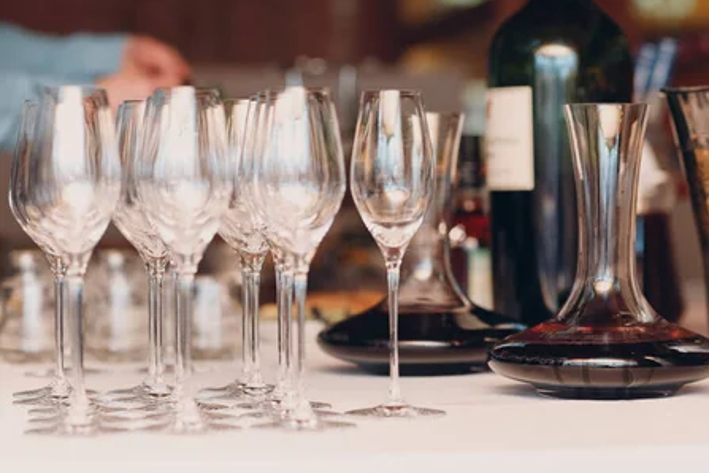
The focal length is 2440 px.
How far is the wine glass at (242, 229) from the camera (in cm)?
189.6
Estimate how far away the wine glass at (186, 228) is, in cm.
171.9
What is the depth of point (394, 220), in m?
1.79
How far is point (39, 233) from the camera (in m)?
1.80
